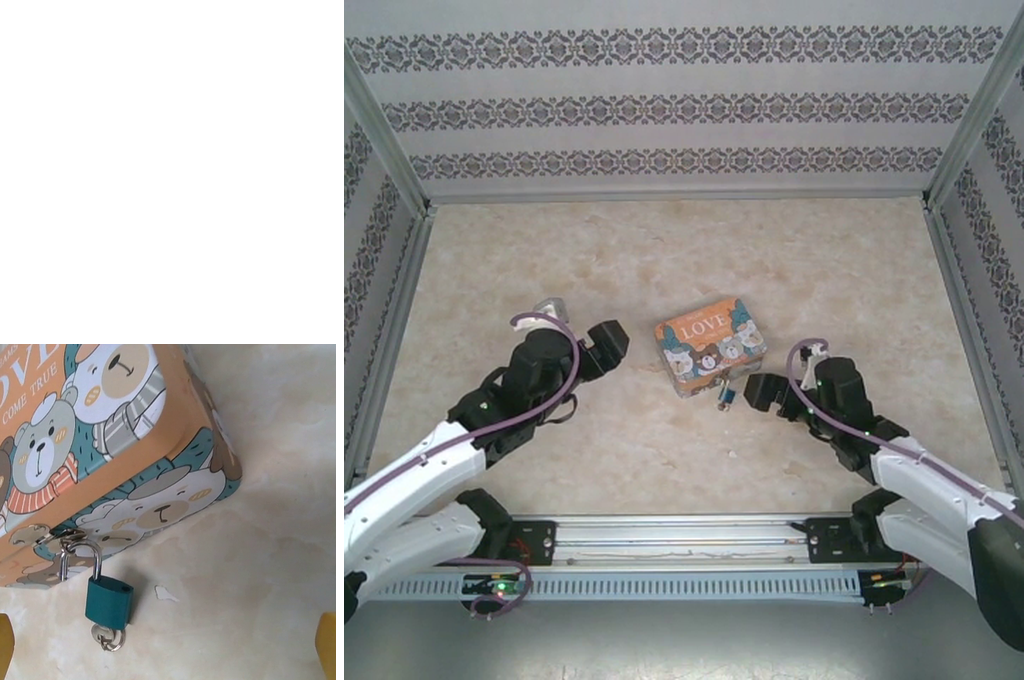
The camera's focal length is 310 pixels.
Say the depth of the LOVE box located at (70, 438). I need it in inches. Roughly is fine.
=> 5 inches
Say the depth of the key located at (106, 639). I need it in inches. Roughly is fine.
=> 7 inches
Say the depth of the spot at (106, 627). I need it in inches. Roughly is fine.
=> 7 inches
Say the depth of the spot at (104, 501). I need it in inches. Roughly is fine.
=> 5 inches
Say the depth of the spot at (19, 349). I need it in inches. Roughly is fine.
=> 7 inches
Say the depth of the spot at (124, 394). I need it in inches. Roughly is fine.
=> 4 inches
